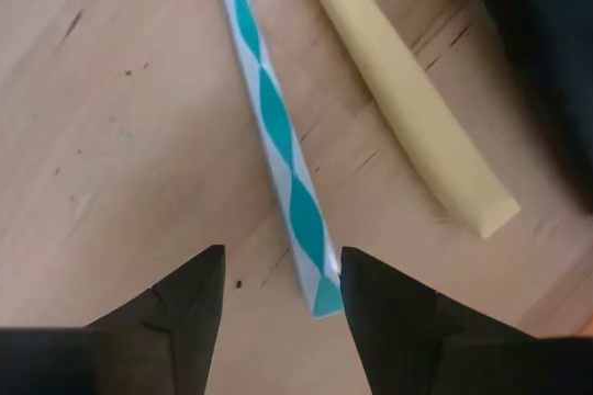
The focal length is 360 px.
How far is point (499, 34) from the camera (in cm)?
12.4
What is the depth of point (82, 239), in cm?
12.0
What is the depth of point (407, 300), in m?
0.071
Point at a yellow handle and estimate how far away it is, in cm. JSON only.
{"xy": [451, 168], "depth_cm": 12.1}
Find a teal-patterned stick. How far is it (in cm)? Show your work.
Pixel: (310, 240)
Opposite edges: (267, 160), (300, 150)
Size in pixels = sqrt((300 - 267)^2 + (160 - 150)^2) = 34 px
Actual size ≈ 1.1 cm
Distance from the camera = focal length * actual size / size in pixels = 360 * 1.1 / 34 = 11.6 cm
